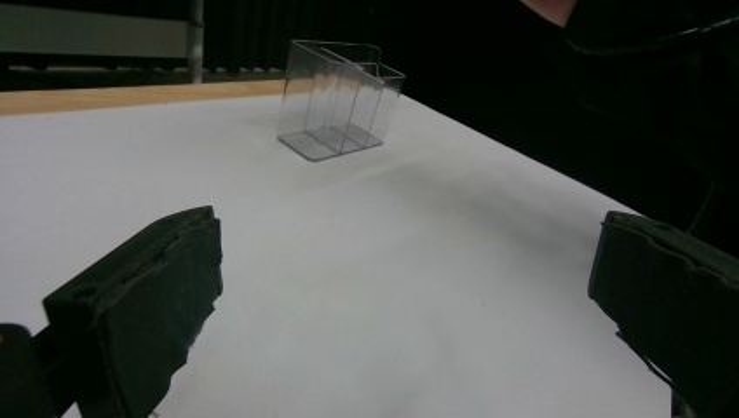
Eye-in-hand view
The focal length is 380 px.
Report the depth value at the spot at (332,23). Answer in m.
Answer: 1.079 m.
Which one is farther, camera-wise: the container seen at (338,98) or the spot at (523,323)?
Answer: The container seen at (338,98).
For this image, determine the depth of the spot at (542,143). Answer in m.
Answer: 0.657 m.
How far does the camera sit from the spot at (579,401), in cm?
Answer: 23.0 cm.
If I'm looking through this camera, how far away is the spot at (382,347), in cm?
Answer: 22.3 cm.
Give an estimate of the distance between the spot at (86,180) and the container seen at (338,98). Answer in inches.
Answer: 8.5 in.
